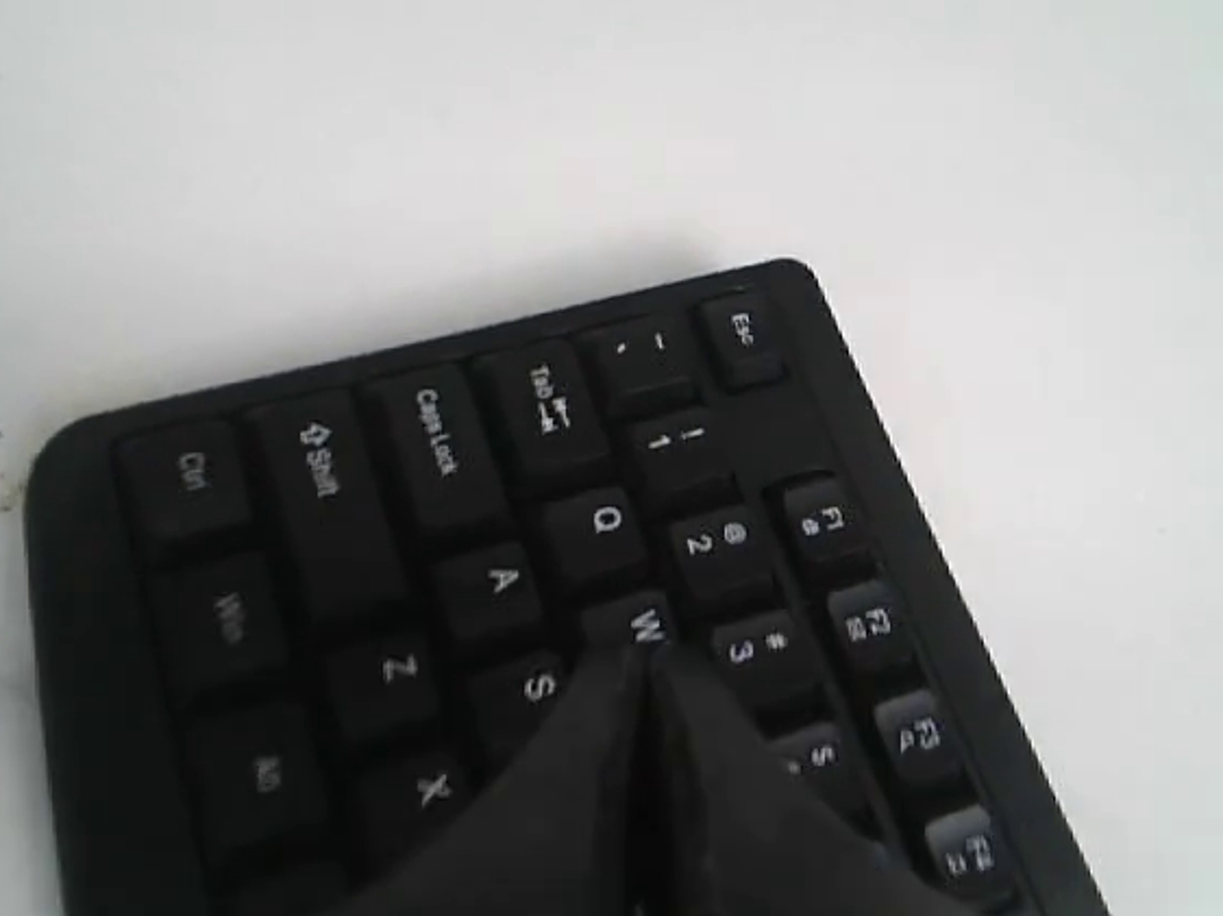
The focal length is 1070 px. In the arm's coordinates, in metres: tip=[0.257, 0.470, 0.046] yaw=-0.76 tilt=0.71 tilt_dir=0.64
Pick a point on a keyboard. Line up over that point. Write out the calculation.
Keyboard: pixel (323, 586)
Going straight down, the gripper lands at: (576, 805)
Gap right in the image ≈ -0.042 m
Gap up in the image ≈ 0.030 m
Image right, in the arm's axes = (cos(yaw), sin(yaw)) = (cos(-0.76), sin(-0.76)) = (0.725, -0.689)
Image up, in the arm's axes = (-sin(yaw), cos(yaw)) = (0.689, 0.725)
Move = gap right · image right + gap up · image up = -0.042 · (0.725, -0.689) + 0.030 · (0.689, 0.725) = (-0.010, 0.051) m
New position = tip + move = (0.257, 0.470) + (-0.010, 0.051) = (0.247, 0.521) m
Length of the move = √((-0.010)² + 0.051²) = 0.052 m
Lined up already (within 0.02 m)? 0.052 ≥ 0.02, so no
